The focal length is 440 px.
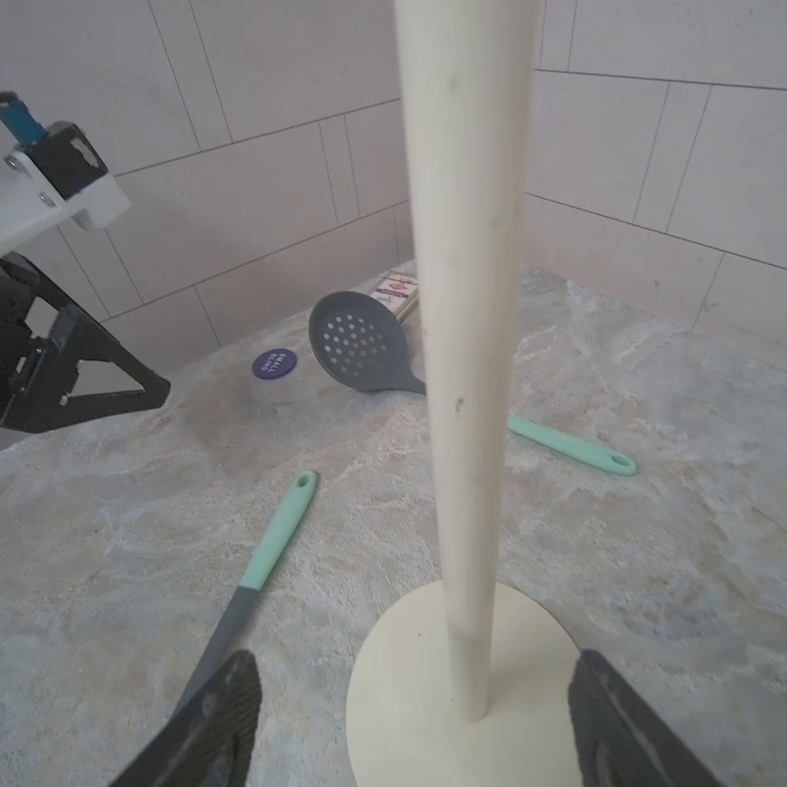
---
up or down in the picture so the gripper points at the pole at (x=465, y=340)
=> up
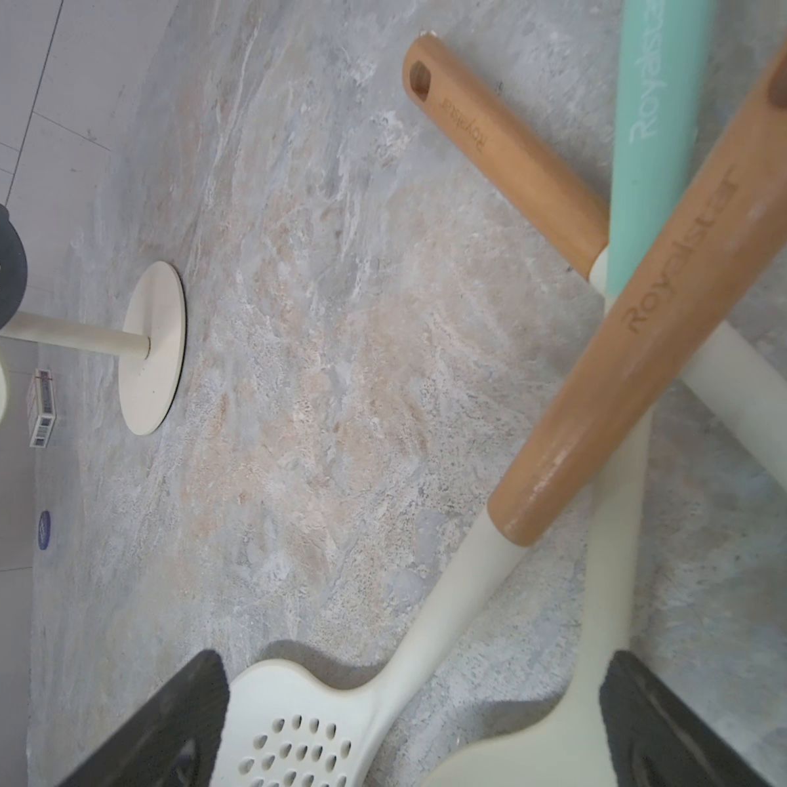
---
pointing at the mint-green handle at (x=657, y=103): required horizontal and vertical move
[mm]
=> right by 60 and up by 104
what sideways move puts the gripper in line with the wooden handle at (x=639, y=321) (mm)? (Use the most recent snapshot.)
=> right by 48
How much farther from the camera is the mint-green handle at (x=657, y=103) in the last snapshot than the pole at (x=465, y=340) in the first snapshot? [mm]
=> 27
